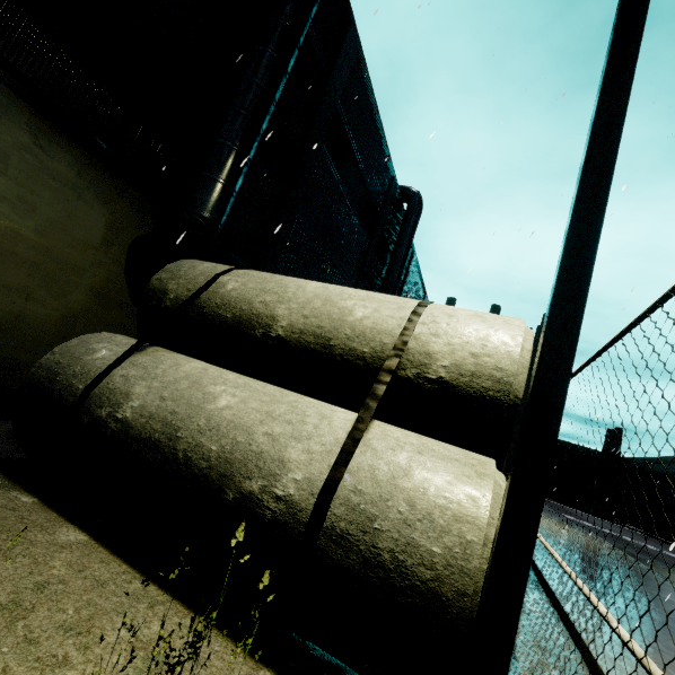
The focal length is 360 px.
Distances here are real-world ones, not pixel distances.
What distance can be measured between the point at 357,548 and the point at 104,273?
7.25 m

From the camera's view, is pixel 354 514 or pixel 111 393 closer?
pixel 354 514

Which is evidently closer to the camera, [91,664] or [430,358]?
[91,664]

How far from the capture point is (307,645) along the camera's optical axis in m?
3.05

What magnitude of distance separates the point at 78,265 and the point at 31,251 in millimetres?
780

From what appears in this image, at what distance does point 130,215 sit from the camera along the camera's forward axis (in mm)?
7463

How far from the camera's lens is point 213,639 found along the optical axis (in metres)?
2.73

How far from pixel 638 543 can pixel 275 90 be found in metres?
39.1

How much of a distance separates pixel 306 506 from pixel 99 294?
668cm

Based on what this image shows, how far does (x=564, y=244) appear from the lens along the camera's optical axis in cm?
232

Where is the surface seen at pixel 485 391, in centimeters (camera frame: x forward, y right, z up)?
(367, 150, -55)

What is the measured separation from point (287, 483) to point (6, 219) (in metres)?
6.33

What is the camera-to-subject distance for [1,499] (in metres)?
3.62

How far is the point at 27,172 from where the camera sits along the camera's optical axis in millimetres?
5797

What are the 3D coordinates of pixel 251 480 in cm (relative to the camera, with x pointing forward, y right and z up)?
(313, -75, -125)

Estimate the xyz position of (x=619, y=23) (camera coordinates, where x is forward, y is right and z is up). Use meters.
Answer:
(2.66, 2.03, 2.26)

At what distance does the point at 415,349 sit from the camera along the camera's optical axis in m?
4.04

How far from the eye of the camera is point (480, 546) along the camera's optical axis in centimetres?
251

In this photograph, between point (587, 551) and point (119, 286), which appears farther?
point (587, 551)

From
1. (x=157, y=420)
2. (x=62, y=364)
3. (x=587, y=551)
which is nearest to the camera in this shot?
(x=157, y=420)

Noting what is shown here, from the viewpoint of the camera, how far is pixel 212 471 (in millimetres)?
3268

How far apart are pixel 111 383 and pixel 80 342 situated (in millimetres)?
1220

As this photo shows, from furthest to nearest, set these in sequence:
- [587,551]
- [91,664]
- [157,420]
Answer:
[587,551] > [157,420] > [91,664]
